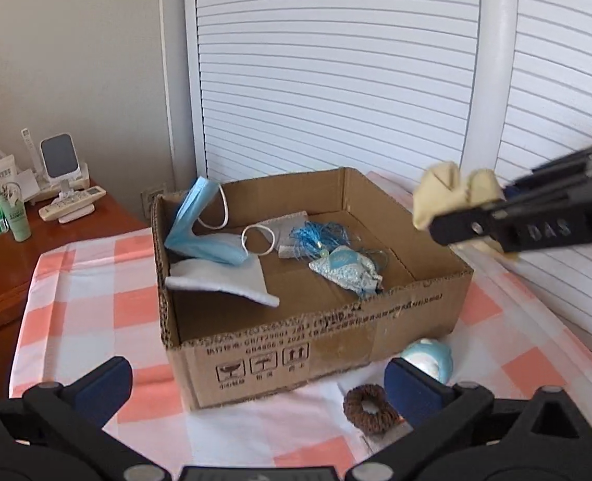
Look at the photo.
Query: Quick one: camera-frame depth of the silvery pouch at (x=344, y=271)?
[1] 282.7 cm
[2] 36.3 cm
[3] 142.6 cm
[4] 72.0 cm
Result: 2
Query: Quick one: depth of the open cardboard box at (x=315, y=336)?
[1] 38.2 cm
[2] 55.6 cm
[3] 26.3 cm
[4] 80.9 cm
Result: 3
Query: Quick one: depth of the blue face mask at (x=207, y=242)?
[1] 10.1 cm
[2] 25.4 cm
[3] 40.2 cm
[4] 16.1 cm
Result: 3
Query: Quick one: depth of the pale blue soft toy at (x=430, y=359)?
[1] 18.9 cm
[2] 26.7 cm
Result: 2
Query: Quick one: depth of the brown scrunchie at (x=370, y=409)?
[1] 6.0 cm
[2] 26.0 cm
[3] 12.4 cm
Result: 2
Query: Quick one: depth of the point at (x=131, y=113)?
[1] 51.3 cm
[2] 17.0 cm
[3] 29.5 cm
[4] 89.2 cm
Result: 4
